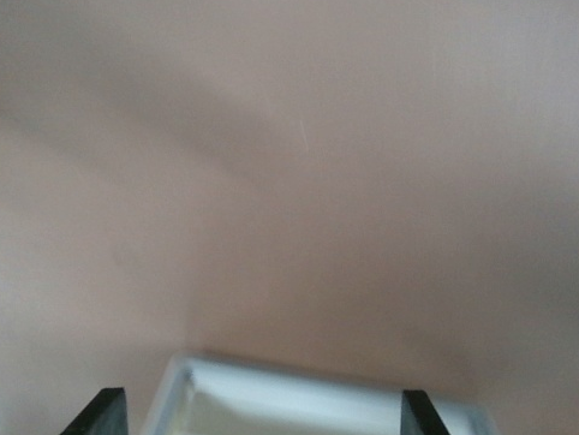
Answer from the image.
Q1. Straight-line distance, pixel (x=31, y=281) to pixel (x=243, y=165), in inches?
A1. Around 8.8 in.

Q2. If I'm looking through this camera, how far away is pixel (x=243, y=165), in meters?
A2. Around 0.342 m.

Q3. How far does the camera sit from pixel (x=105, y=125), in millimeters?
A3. Around 341 mm.

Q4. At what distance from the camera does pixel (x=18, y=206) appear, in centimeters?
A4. Around 37.6 cm.

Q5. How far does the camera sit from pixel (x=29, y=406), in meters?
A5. Around 0.473 m.

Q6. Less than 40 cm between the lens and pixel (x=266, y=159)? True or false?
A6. True.

